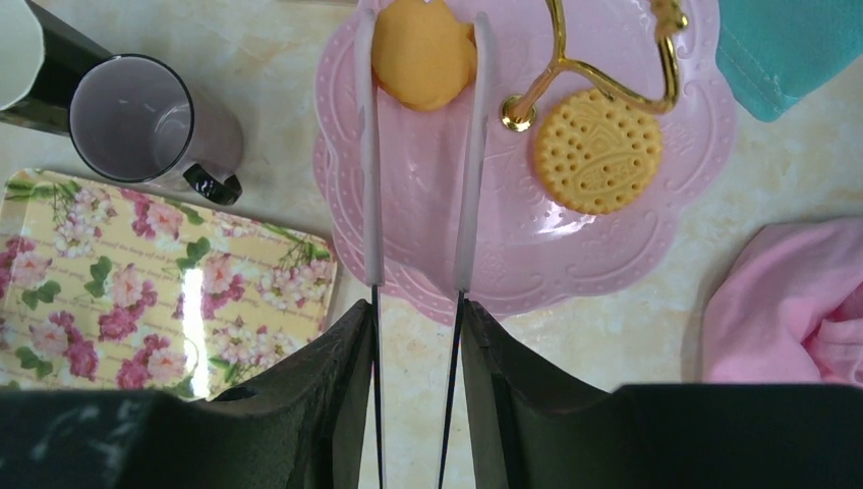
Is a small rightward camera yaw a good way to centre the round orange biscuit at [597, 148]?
yes
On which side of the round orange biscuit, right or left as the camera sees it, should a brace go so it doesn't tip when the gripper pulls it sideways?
left
